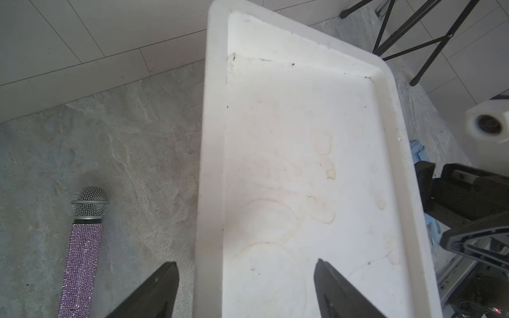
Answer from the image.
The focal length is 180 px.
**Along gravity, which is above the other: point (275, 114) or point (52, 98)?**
Point (275, 114) is higher.

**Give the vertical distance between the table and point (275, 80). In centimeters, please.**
It's 25.1 centimetres up.

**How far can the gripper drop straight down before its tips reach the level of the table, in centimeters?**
The tips are 27.6 centimetres up.

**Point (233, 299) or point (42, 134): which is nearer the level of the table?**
It's point (42, 134).

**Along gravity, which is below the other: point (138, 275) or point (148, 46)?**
Point (138, 275) is lower.

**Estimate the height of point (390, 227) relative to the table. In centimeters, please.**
It's 25.2 centimetres up.

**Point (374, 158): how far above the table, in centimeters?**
Its height is 24.8 centimetres.

